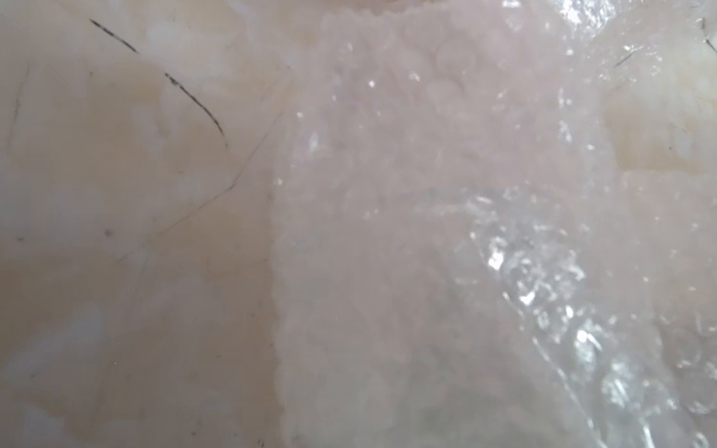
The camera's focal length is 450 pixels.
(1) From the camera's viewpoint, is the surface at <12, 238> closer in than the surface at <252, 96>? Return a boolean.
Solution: True
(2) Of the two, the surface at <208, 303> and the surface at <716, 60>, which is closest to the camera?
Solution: surface at <208, 303>
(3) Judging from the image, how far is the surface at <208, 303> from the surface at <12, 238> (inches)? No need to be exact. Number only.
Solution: 2
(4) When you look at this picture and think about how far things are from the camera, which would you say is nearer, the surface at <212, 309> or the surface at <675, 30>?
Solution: surface at <212, 309>
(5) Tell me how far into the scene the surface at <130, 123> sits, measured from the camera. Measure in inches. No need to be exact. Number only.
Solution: 6
